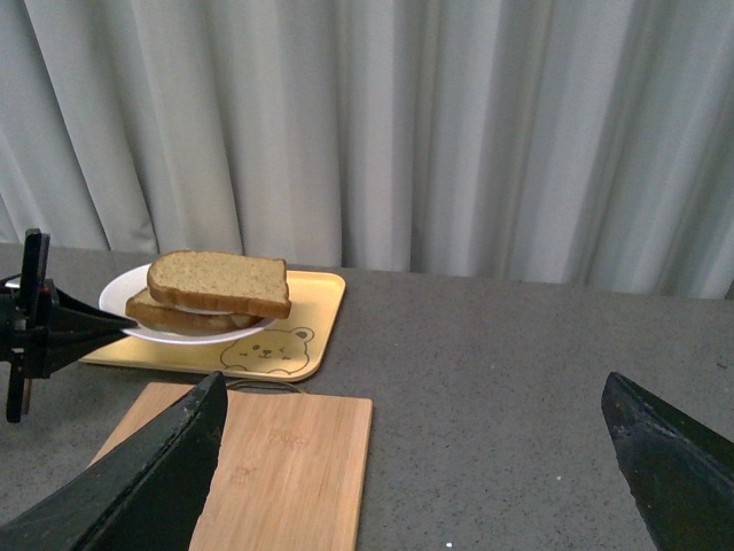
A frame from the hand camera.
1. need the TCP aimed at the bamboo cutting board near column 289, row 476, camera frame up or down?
Go down.
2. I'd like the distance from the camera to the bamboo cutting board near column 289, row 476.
37.8 centimeters, roughly.
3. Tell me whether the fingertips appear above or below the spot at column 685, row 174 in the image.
The fingertips appear below the spot at column 685, row 174 in the image.
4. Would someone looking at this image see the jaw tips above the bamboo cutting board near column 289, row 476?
Yes.
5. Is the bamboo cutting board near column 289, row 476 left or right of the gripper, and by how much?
Should be 7.4 centimeters left.
